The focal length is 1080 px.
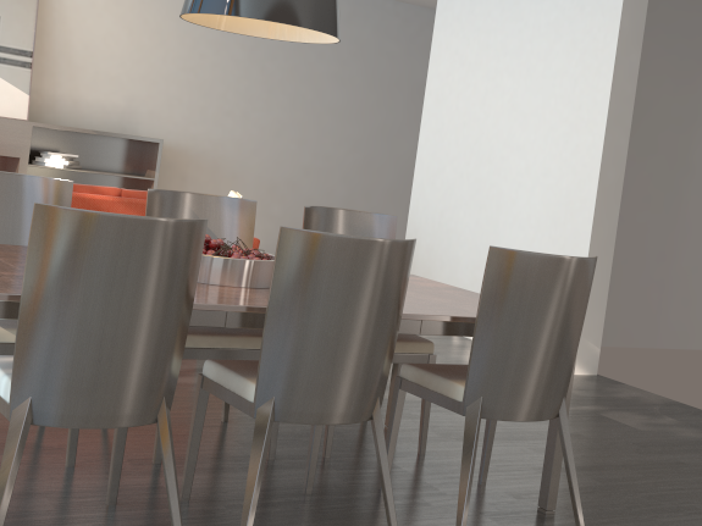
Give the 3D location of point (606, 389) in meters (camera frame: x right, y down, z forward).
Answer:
(1.58, 0.78, 6.66)

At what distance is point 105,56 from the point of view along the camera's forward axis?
11.1 metres

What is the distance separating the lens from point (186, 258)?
299 centimetres

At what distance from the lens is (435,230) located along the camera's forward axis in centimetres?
857

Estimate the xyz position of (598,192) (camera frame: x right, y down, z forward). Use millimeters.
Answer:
(1616, -459, 6956)

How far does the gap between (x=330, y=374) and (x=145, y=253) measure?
71cm

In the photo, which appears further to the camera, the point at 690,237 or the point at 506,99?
the point at 690,237

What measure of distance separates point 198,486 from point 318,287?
1051mm

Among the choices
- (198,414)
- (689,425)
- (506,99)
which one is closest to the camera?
(198,414)

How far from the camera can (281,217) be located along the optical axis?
12.2m

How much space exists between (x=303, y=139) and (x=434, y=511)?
28.6 ft

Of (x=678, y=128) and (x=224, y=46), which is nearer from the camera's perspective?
(x=678, y=128)

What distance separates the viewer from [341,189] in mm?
12557

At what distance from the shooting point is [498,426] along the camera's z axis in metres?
5.31

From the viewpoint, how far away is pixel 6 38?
1035cm

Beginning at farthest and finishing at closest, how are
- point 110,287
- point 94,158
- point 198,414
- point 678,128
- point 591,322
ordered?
point 94,158
point 678,128
point 591,322
point 198,414
point 110,287

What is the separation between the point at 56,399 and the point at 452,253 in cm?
565

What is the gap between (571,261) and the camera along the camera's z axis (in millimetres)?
3573

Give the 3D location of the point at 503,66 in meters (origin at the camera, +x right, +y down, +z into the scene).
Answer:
(1.13, -1.46, 7.92)

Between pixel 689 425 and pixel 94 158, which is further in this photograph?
pixel 94 158

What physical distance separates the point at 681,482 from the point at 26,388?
2.92 m

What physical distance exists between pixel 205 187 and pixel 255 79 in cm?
130

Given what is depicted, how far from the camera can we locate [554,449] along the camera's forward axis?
3.96 metres
